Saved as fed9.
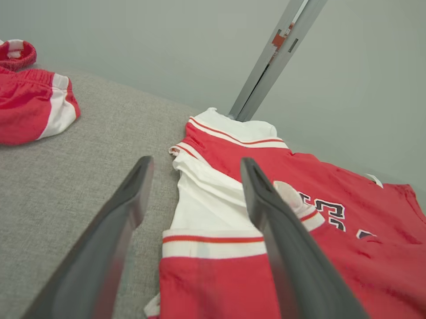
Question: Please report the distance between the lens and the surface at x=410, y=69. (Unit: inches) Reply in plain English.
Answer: 24.3 inches or so.

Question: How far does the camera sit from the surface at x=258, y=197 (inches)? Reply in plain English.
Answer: The surface at x=258, y=197 sits about 3.4 inches away.

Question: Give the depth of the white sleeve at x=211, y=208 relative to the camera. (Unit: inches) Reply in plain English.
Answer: It's 7.0 inches away.

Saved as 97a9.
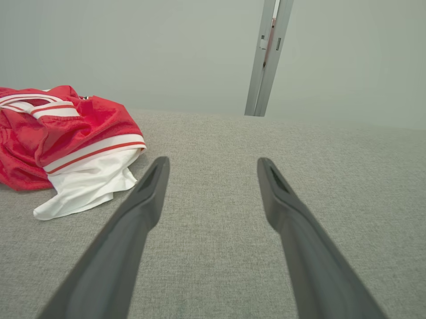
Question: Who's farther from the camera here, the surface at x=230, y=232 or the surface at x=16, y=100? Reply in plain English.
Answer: The more distant is the surface at x=16, y=100.

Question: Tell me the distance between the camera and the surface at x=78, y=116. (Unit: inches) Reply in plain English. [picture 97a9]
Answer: I'd estimate 8.9 inches.

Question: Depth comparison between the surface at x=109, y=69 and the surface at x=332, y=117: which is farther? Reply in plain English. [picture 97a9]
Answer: The surface at x=332, y=117 sits farther back.

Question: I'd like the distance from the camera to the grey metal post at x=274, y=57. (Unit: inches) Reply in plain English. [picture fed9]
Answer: Somewhere near 22.7 inches.

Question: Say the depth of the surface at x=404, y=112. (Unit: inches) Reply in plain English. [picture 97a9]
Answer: It's 31.0 inches away.

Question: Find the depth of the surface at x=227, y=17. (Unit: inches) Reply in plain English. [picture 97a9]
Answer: Roughly 23.6 inches.

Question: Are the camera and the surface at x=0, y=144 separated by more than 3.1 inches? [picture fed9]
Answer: Yes.

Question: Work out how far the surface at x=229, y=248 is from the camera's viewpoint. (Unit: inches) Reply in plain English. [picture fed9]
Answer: Maybe 6.3 inches.

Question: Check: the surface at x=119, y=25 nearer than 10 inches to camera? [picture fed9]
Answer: No.

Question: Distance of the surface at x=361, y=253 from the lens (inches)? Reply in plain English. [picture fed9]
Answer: The depth is 8.5 inches.

